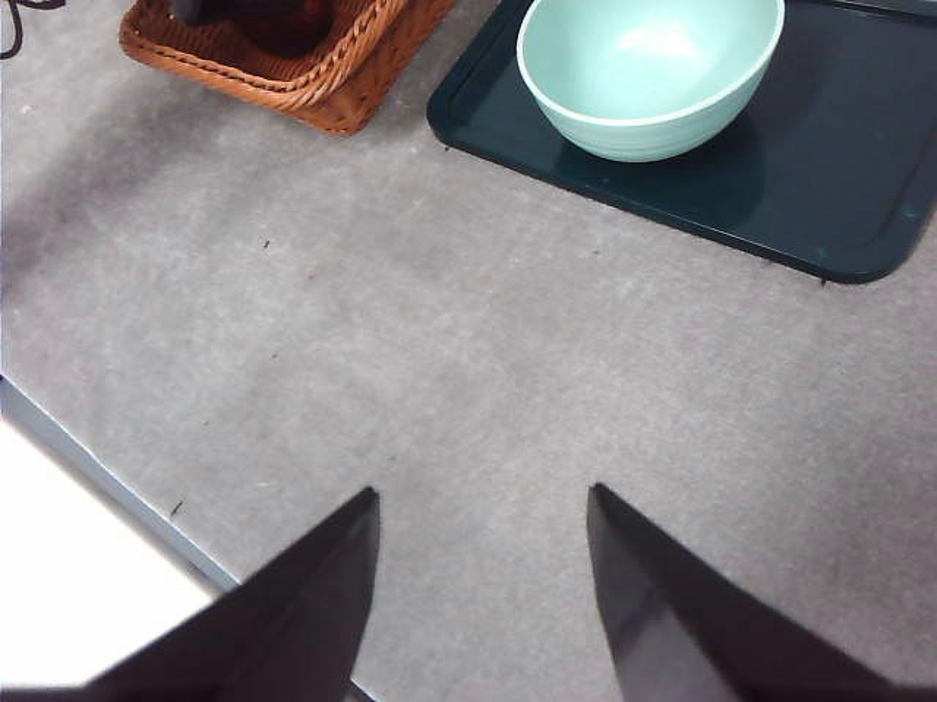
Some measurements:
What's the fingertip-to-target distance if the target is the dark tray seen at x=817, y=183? 269 mm
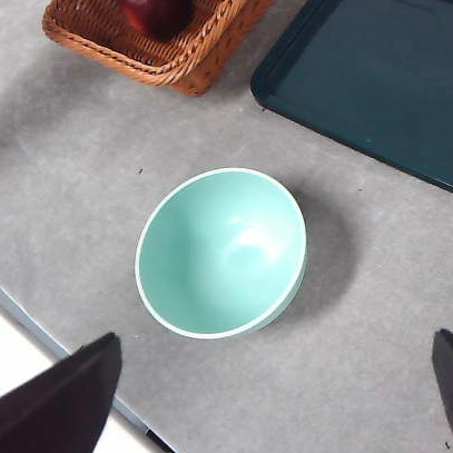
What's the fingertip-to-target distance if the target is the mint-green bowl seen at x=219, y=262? 266 mm
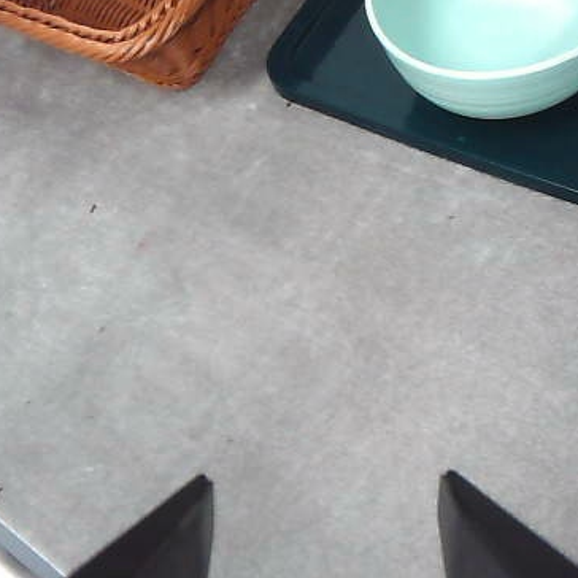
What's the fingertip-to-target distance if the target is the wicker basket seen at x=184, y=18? 302 mm
